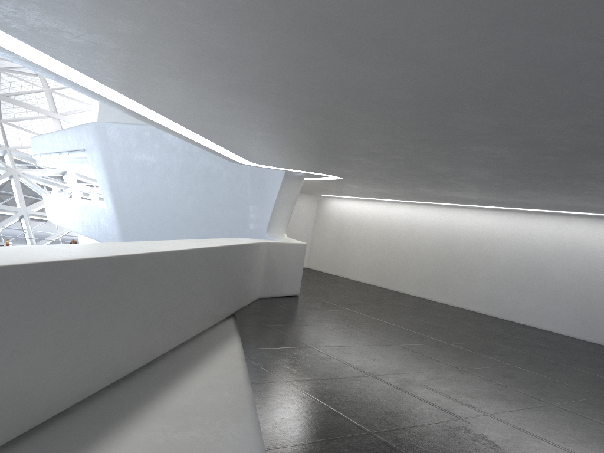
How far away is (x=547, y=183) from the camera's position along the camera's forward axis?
432 inches

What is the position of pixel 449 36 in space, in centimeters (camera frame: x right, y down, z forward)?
(109, -140, 385)

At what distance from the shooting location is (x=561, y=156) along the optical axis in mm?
8026

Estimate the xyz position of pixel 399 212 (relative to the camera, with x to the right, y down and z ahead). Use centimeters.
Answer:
(425, -63, 2291)

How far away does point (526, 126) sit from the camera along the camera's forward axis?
6.39 m

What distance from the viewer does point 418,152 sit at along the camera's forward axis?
931 cm

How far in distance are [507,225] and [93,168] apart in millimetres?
19804

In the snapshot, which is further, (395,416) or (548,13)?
(395,416)

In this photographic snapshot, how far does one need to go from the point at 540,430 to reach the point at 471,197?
9.65 metres

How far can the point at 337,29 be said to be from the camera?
3.98 meters

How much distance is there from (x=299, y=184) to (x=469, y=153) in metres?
9.26

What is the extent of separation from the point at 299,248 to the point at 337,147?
7225mm

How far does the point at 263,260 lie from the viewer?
15.0 meters

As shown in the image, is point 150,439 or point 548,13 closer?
point 548,13

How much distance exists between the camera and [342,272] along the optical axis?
25.4 m

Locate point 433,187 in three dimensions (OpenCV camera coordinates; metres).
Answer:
(3.74, -1.10, 14.86)

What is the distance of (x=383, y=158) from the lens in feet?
34.9

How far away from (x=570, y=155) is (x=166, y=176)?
18167 millimetres

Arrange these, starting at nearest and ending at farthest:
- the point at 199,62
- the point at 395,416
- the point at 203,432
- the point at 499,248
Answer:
the point at 199,62
the point at 203,432
the point at 395,416
the point at 499,248

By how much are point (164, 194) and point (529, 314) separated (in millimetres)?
15369

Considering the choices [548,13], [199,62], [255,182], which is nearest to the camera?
[548,13]

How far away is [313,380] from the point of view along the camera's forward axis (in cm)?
804

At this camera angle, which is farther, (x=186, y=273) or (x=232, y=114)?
(x=186, y=273)
